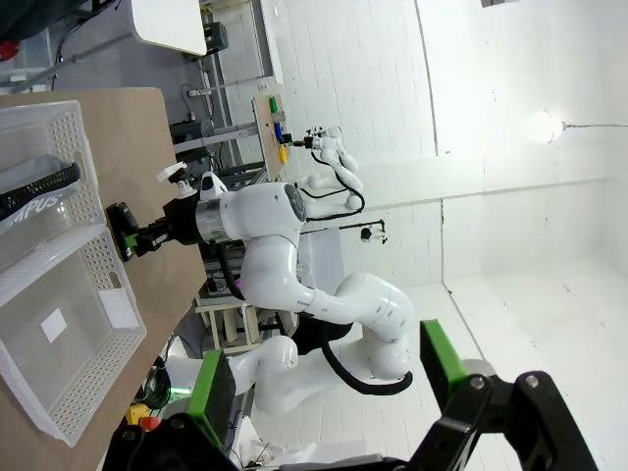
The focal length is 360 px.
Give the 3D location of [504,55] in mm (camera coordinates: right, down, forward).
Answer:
(2394, -2335, 3607)

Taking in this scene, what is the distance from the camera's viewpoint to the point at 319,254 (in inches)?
114.02

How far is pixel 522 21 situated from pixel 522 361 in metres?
4.103

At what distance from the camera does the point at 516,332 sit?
361.4 cm

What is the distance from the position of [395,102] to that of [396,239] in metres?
1.869

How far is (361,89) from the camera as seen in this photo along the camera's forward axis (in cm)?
407.7

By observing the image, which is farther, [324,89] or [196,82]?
[324,89]

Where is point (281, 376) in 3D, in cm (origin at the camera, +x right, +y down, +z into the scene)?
(-9.1, 36.6, 91.3)

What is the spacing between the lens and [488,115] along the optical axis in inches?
157.01

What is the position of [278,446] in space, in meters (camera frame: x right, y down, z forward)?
(-0.142, 0.803, 1.224)

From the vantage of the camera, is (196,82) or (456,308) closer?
(196,82)

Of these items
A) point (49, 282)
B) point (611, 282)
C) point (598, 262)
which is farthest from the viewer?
point (598, 262)

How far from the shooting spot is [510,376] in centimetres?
306.6

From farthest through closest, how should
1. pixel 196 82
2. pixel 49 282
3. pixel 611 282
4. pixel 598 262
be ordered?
pixel 598 262
pixel 611 282
pixel 196 82
pixel 49 282

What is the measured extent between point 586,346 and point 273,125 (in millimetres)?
3906

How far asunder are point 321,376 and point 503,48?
14.819ft

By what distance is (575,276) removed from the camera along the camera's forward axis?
13.608 ft

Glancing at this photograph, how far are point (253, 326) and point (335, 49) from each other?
327.8 cm

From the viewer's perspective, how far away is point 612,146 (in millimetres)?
3777

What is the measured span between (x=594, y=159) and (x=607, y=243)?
4.355ft

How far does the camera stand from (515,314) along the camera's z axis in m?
3.895

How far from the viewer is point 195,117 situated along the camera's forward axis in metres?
3.294

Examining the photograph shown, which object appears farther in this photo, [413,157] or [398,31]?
[413,157]
